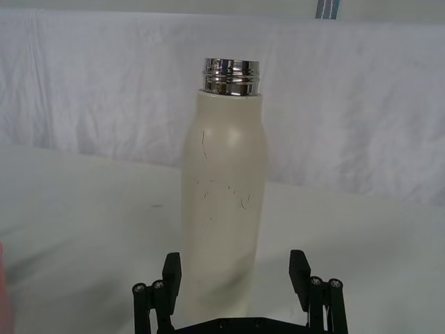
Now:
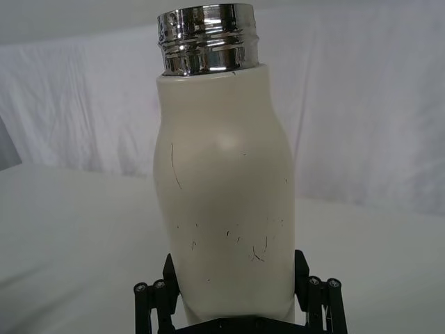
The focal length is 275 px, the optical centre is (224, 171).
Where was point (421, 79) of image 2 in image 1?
[348, 86]
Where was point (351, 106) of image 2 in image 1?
[296, 103]
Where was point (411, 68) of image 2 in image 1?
[342, 77]
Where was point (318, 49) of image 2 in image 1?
[273, 53]
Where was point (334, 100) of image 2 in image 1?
[283, 97]
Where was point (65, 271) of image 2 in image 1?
[40, 230]
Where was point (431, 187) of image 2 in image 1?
[352, 172]
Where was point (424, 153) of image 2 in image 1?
[348, 144]
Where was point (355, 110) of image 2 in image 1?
[299, 107]
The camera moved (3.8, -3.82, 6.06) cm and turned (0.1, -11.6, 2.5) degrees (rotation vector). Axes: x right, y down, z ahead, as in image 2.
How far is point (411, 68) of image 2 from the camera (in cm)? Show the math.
In image 1: (342, 77)
Lens distortion: small
With the camera's turn undone = (342, 77) rotated by (-0.1, 11.6, -2.5) degrees = (410, 60)
Parallax in y = 60 - 68 = -8 px, too small to triangulate
Depth ≈ 40.5 cm
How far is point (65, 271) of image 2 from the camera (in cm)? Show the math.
In image 1: (40, 230)
Lens distortion: small
With the camera's turn undone = (40, 230) rotated by (-0.1, 11.6, -2.5) degrees = (114, 231)
Parallax in x = 114 - 65 = 49 px
Pixels from centre = 114 - 224 = -110 px
Depth = (focal length * move right - pixels from centre * move ahead) / parallax = (275 * 3.8 - (-110) * 6.06) / 49 = (1045 - (-666.6)) / 49 = 1711.6 / 49 = 34.9 cm
